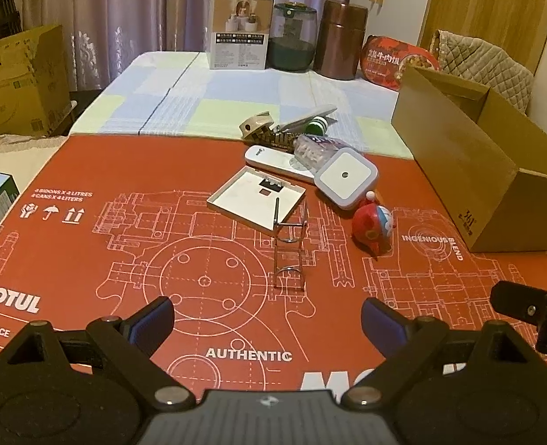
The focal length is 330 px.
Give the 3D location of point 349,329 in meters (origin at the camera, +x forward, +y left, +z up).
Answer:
(0.277, -0.067, -0.095)

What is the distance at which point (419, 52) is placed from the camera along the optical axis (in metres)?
0.678

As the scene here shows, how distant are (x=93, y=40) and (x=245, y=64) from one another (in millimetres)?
1260

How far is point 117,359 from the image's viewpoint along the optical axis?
0.071 meters

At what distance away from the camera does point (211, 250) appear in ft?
1.067

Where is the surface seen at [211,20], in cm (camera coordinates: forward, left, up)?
(60.9, 13.3, 43.7)

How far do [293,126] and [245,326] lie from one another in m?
0.316

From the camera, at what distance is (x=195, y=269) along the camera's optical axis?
0.306 m

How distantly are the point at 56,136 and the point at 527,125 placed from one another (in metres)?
1.475

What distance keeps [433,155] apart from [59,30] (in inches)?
51.58

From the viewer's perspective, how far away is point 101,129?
471mm

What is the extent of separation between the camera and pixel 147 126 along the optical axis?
0.488 m

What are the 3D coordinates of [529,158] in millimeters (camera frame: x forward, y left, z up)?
(444, -451, 112)

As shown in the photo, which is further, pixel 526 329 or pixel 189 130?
pixel 189 130

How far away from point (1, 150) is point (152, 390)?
1.244 meters

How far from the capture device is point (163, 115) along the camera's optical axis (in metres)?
0.518

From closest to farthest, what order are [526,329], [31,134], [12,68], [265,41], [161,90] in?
1. [526,329]
2. [161,90]
3. [265,41]
4. [12,68]
5. [31,134]

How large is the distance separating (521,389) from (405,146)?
1.797 feet

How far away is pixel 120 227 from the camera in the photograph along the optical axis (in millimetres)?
330

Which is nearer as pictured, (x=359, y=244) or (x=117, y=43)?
(x=359, y=244)

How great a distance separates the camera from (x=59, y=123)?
109.1 cm

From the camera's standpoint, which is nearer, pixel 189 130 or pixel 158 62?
pixel 189 130

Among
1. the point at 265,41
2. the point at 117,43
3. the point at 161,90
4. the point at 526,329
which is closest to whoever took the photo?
the point at 526,329
